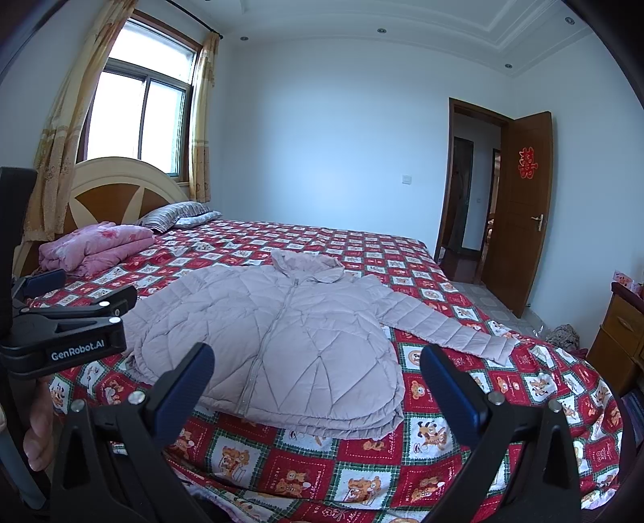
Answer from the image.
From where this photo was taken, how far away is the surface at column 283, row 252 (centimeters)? about 84.8 centimeters
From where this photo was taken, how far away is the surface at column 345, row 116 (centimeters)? about 216.6 centimeters
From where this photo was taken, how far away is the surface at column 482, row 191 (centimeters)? about 349.1 centimeters
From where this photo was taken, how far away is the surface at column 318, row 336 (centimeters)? about 45.2 centimeters
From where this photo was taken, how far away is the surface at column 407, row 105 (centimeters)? about 200.2 centimeters
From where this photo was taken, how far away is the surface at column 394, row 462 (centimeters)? about 26.5 centimeters
